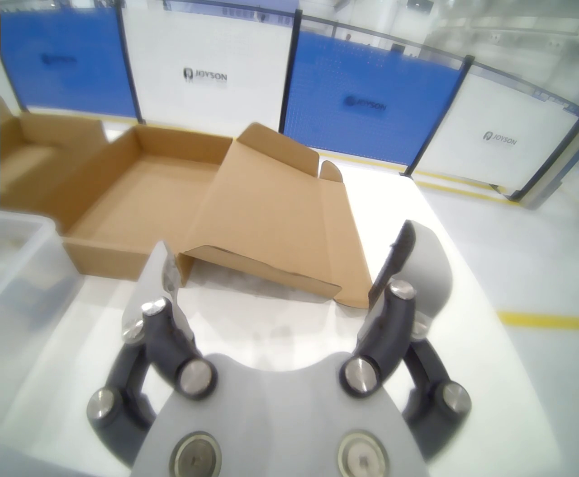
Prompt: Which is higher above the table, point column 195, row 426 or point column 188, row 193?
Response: Point column 195, row 426 is higher.

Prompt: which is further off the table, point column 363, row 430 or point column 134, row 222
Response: It's point column 363, row 430.

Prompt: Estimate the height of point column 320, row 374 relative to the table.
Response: It's 20.5cm up.

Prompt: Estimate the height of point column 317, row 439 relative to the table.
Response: Its height is 20.8cm.

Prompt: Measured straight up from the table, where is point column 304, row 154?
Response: It's 5.3cm up.

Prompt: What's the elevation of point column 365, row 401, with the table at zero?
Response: Its height is 21.0cm.

